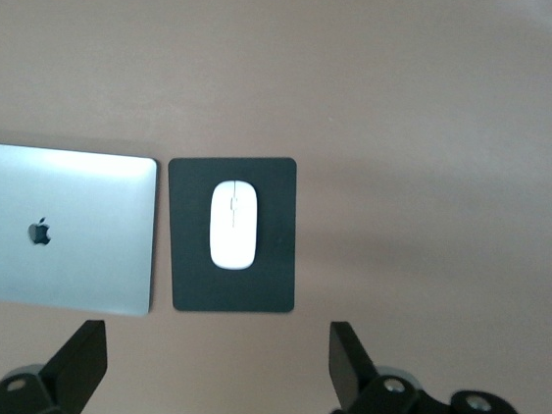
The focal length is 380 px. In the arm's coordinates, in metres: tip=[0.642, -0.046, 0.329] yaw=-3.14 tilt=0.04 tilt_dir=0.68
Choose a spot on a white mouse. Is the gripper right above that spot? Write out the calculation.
White mouse: pixel (234, 200)
Going straight down, the gripper lands at: (240, 219)
Offset right in the picture ≈ -0.006 m
Offset up in the picture ≈ 0.024 m
Picture right, in the arm's axes = (cos(yaw), sin(yaw)) = (cos(-3.14), sin(-3.14)) = (-1.000, -0.002)
Picture up, in the arm's axes = (-sin(yaw), cos(yaw)) = (0.002, -1.000)
Move = offset right × picture right + offset up × picture up = -0.006 × (-1.000, -0.002) + 0.024 × (0.002, -1.000) = (0.006, -0.024) m
Goal = tip + move = (0.642, -0.046) + (0.006, -0.024) = (0.648, -0.070) m
Distance to move = √(0.006² + (-0.024)²) = 0.025 m
Lined up (within 0.02 m)? 0.025 ≥ 0.02, so no
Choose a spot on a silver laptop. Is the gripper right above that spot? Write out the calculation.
Silver laptop: pixel (32, 225)
Going straight down, the gripper lands at: (240, 219)
Offset right in the picture ≈ -0.272 m
Offset up in the picture ≈ -0.005 m
Picture right, in the arm's axes = (cos(yaw), sin(yaw)) = (cos(-3.14), sin(-3.14)) = (-1.000, -0.002)
Picture up, in the arm's axes = (-sin(yaw), cos(yaw)) = (0.002, -1.000)
Move = offset right × picture right + offset up × picture up = -0.272 × (-1.000, -0.002) + (-0.005) × (0.002, -1.000) = (0.272, 0.006) m
Goal = tip + move = (0.642, -0.046) + (0.272, 0.006) = (0.914, -0.040) m
Distance to move = √(0.272² + 0.006²) = 0.272 m
Lined up (within 0.02 m)? 0.272 ≥ 0.02, so no
